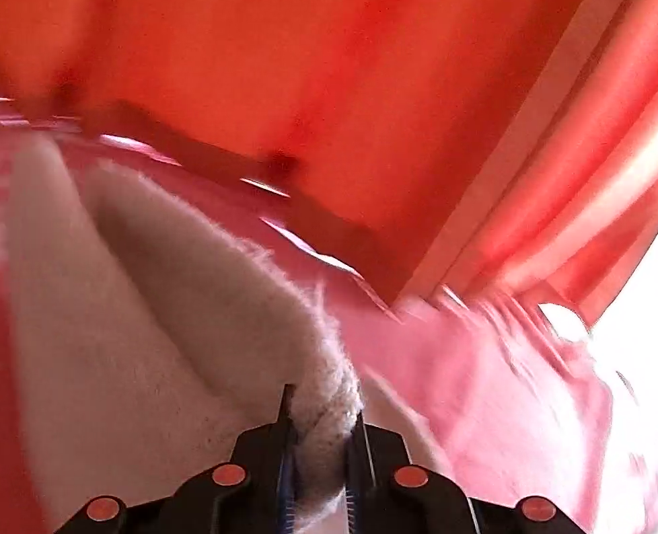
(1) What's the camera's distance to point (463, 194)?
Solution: approx. 50.3 cm
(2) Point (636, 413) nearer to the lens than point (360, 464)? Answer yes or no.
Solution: no
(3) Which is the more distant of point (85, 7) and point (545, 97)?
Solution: point (545, 97)
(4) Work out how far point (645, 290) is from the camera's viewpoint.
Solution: approx. 88.1 cm
